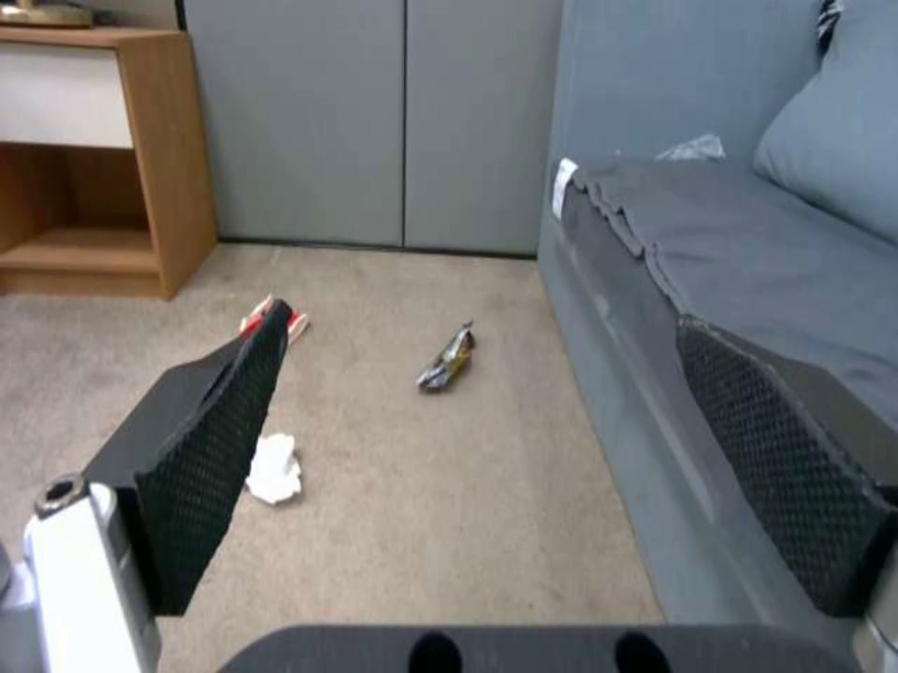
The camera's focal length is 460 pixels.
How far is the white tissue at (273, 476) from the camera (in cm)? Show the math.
Real size ≈ 9.7 cm
Edges: (273, 435), (273, 504)
Size in pixels = 504 - 435 = 69 px
Depth = focal length · real size / size in pixels = 460 · 9.7 / 69 = 64.7 cm
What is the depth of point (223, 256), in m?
1.280
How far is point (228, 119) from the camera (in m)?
1.228
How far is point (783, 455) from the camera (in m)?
0.085
